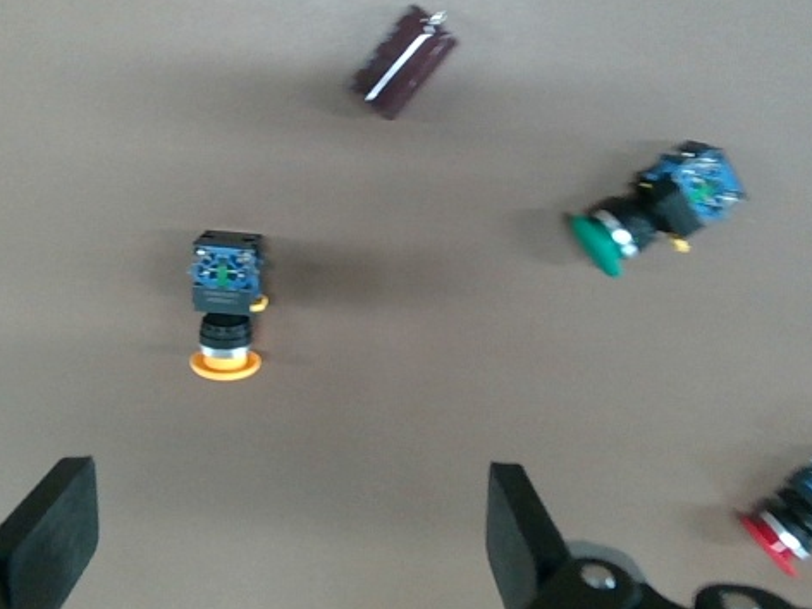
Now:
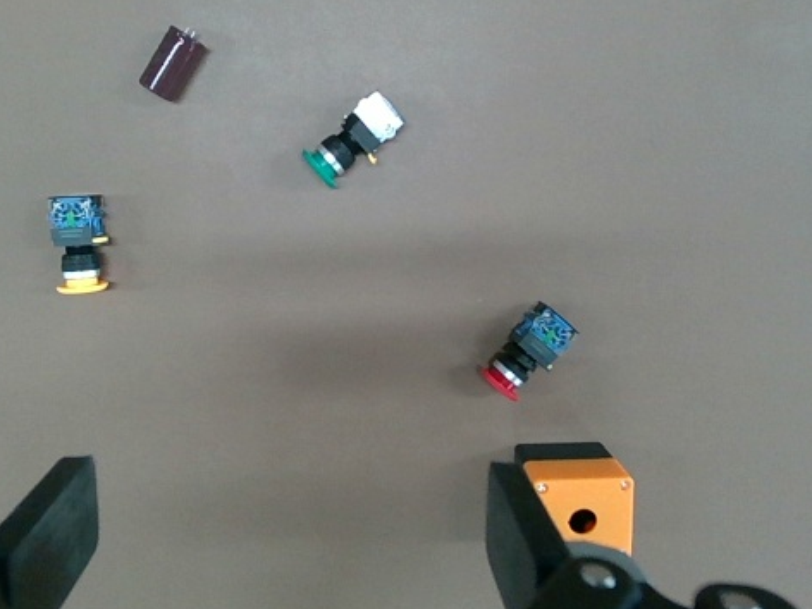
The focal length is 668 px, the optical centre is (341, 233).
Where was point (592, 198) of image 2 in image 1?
out of view
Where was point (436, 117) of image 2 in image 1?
[771, 187]
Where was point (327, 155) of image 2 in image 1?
[619, 232]
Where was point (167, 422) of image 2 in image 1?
[311, 526]
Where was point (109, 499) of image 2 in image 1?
[222, 600]
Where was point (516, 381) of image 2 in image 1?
[794, 545]
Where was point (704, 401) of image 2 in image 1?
out of view
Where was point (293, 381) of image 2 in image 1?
[485, 498]
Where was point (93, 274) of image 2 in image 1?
[242, 353]
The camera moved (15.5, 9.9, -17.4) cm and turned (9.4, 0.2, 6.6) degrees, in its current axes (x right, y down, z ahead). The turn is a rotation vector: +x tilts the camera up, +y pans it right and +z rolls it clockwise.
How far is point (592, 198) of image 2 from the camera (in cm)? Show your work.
In image 1: out of view, so can't triangulate
Estimated depth: about 54.0 cm
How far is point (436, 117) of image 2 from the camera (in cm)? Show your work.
In image 1: (771, 187)
Lens distortion: small
Corrected for the turn = (771, 187) rotated by (-9.4, -0.2, -6.6) degrees = (764, 248)
Parallax in x = 764 - 436 = 328 px
Pixels from centre = 764 - 341 = 423 px
Depth = (focal length * move right - pixels from centre * move ahead) / parallax = (668 * 15.5 - 423 * (-17.4)) / 328 = (10354 - (-7360.2)) / 328 = 17714.2 / 328 = 54.0 cm
